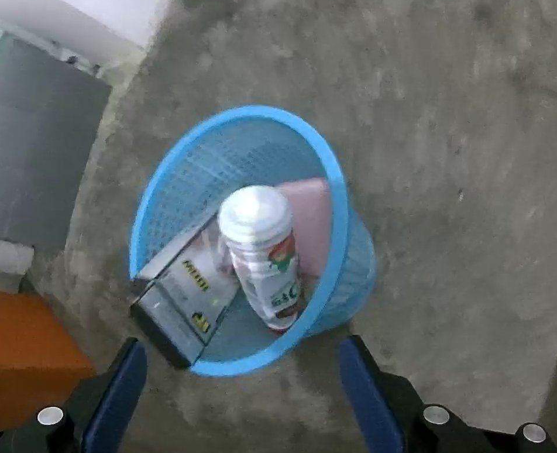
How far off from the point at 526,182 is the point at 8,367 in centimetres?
93.8

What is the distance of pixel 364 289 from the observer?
17.38 inches

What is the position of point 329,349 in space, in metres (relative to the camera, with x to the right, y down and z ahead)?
(0.072, 0.166, 0.469)

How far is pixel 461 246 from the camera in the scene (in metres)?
0.409

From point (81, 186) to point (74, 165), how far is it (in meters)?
0.067

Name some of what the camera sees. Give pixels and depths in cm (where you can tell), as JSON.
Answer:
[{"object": "blue basket", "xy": [342, 198], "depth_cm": 27.9}, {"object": "white bottle", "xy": [263, 245]}, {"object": "flat silver box", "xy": [184, 301]}, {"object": "pink packet", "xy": [313, 222]}]

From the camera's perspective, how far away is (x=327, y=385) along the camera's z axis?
0.454 meters

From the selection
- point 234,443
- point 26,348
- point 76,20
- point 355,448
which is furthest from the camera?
point 76,20

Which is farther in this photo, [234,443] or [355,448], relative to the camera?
[234,443]

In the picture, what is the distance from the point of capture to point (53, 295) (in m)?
0.925

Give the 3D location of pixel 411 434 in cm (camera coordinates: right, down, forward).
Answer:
(3.2, 4.7, 7.0)

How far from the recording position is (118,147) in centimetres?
90.3

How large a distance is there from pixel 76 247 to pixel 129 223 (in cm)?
26.3

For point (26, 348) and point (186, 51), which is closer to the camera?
point (26, 348)

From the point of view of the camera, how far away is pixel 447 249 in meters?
0.419

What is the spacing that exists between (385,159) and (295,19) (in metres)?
0.393

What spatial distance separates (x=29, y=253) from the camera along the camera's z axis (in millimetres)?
1072

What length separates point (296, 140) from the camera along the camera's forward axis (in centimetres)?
34.0
